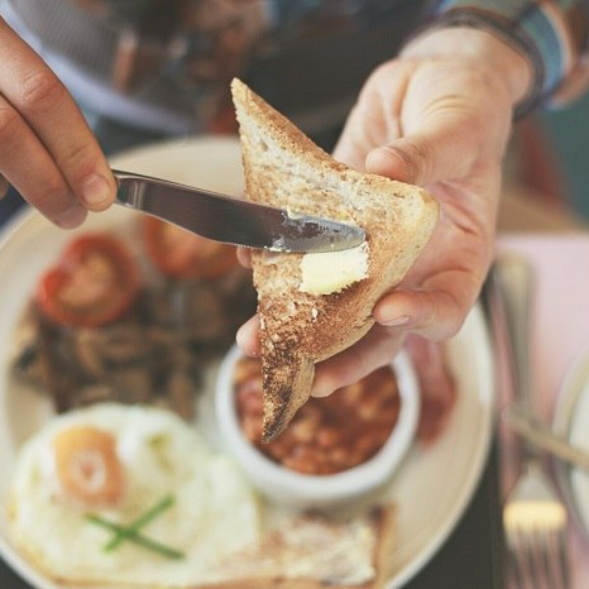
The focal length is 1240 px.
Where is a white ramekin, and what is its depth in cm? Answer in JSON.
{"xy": [317, 484], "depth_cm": 62.8}
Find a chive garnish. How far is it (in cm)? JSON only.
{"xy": [135, 530], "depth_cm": 63.4}
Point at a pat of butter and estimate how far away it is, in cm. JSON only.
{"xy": [333, 270], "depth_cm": 49.0}
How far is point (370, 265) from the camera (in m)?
0.481
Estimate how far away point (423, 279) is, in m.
0.546
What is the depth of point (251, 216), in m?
0.495
